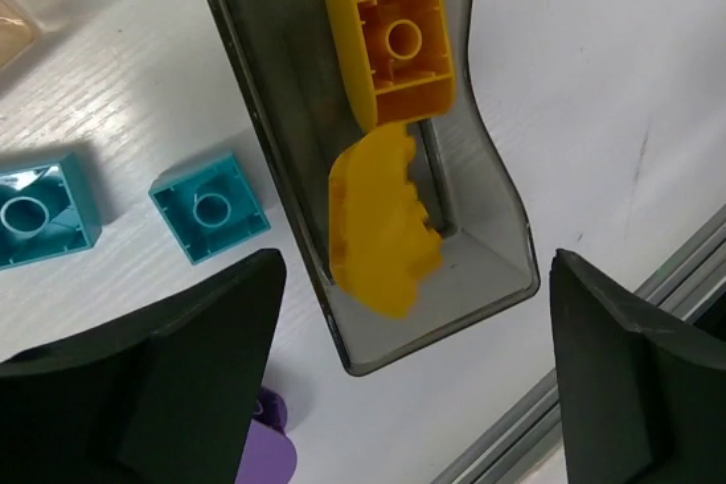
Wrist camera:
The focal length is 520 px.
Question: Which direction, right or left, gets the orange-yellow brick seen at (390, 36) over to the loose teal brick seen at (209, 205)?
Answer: Left

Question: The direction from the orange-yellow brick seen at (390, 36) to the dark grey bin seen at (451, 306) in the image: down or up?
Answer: Down

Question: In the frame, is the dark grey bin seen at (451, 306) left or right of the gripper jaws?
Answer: Right

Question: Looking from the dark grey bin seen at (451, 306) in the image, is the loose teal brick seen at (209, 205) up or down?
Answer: Up

